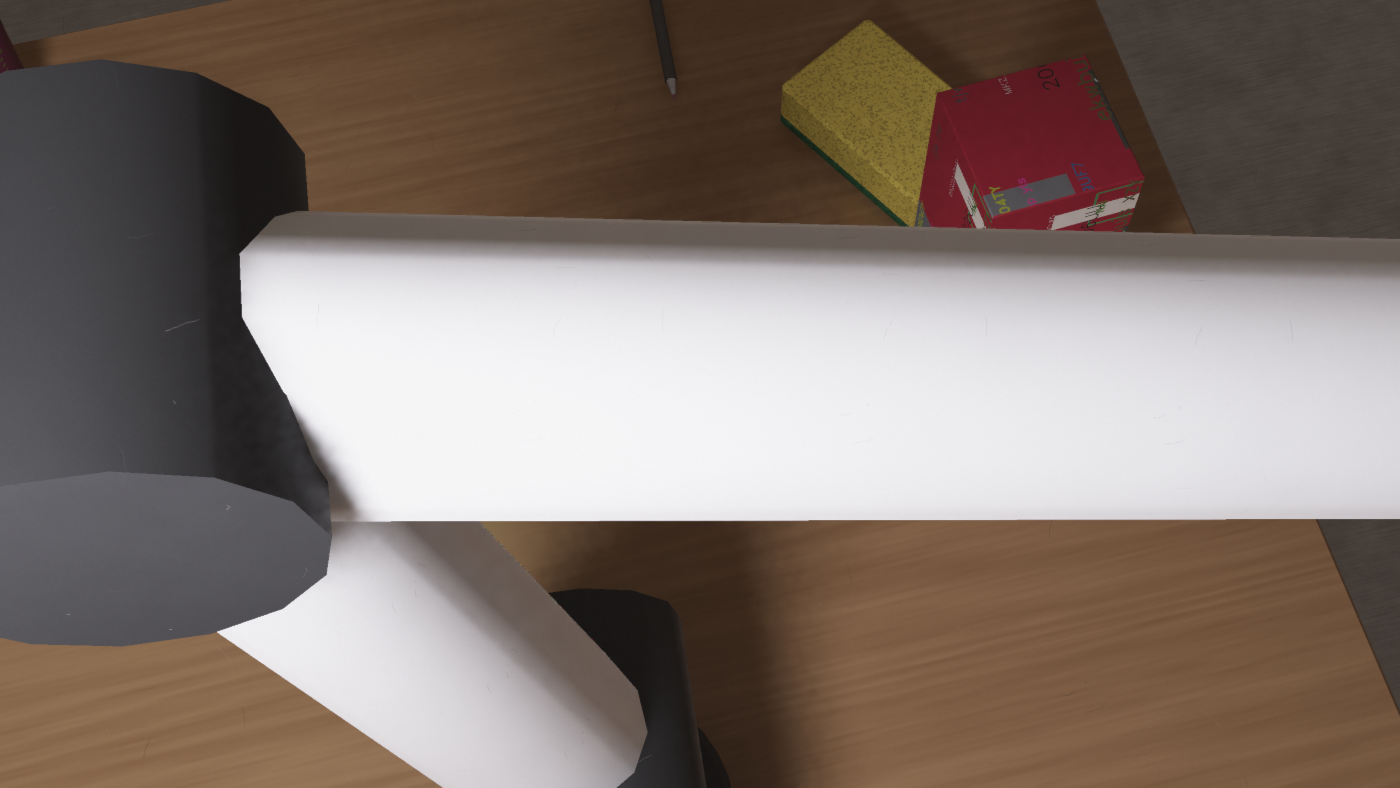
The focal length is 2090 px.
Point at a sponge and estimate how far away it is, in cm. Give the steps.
Pixel: (868, 116)
Opposite edges: (836, 169), (925, 66)
Span in pixels = sqrt((925 - 836)**2 + (169 - 66)**2) = 136 px
True span ~ 7.6 cm
Distance from the camera = focal length * true span / span in pixels = 2090 * 7.6 / 136 = 116.8 cm
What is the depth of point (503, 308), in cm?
51.8
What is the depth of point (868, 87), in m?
1.16
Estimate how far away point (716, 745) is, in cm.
102.0
